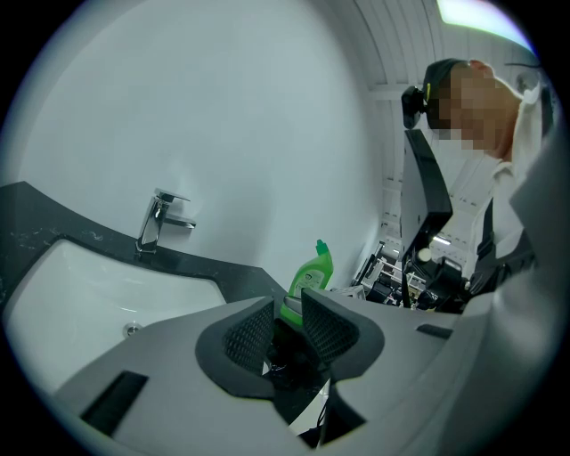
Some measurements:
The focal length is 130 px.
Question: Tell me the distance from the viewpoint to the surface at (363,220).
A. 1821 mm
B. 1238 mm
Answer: A. 1821 mm

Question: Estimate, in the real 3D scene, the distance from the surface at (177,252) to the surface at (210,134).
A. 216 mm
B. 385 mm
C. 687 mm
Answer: B. 385 mm

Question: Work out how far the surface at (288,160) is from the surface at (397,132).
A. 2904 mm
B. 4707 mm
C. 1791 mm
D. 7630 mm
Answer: C. 1791 mm

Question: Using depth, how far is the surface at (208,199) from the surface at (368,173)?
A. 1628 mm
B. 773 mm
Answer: A. 1628 mm

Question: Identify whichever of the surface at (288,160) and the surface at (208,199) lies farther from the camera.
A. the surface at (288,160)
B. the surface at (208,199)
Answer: A. the surface at (288,160)

